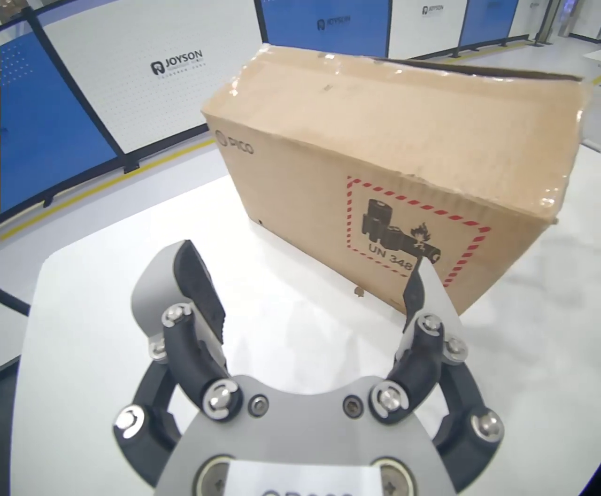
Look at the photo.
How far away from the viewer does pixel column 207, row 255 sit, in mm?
roughly 327 mm
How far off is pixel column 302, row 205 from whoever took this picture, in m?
roughly 0.228 m
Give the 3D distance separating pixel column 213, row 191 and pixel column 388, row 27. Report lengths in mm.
roughly 3144 mm
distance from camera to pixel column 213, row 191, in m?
roughly 0.423 m
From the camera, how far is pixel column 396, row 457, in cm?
roughly 4.8 cm
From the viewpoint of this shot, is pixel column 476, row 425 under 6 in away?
yep
